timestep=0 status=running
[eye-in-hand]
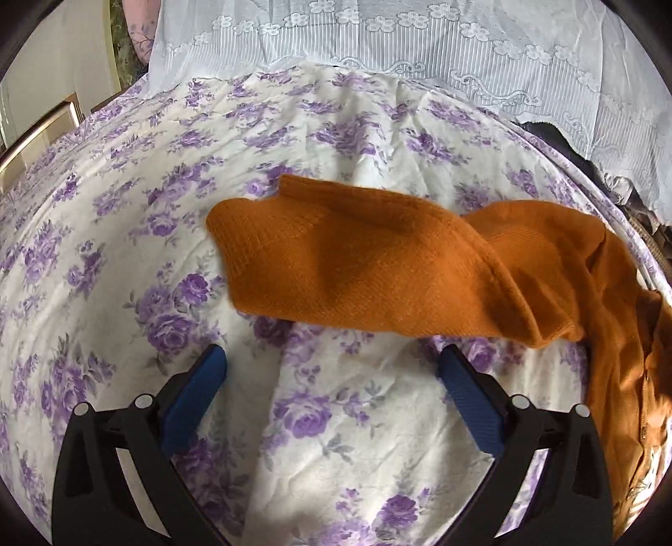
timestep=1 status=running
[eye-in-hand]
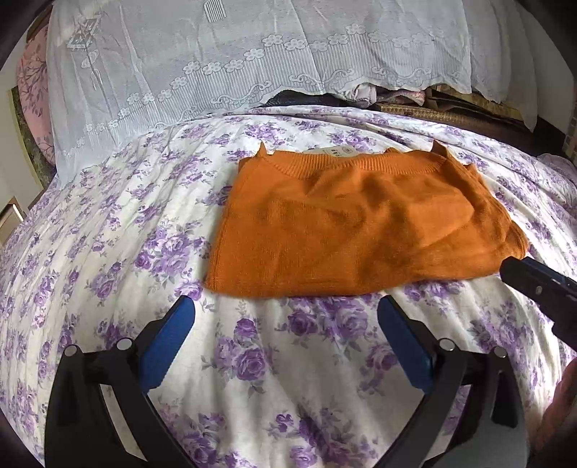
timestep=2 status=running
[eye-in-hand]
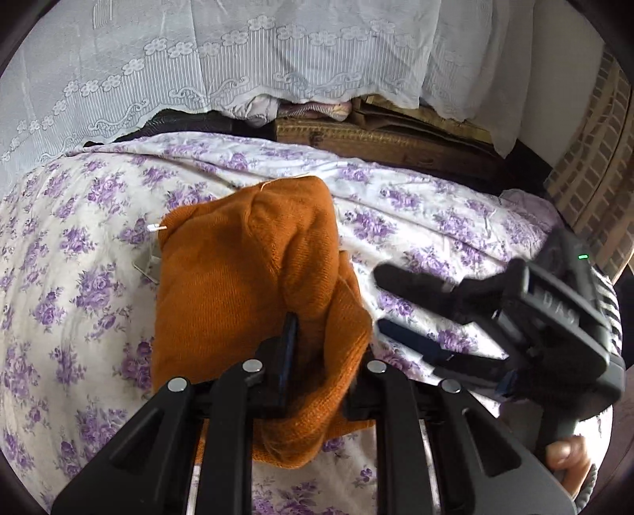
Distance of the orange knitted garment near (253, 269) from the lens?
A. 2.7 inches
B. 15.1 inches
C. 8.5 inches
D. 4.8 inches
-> D. 4.8 inches
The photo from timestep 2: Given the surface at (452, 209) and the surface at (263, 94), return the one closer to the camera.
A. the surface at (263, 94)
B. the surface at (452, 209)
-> B. the surface at (452, 209)
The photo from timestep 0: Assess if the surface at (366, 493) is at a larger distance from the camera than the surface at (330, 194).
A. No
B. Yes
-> A. No
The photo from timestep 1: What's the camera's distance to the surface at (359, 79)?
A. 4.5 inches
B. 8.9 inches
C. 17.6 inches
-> C. 17.6 inches
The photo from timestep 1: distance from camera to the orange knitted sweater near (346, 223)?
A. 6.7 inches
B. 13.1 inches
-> A. 6.7 inches
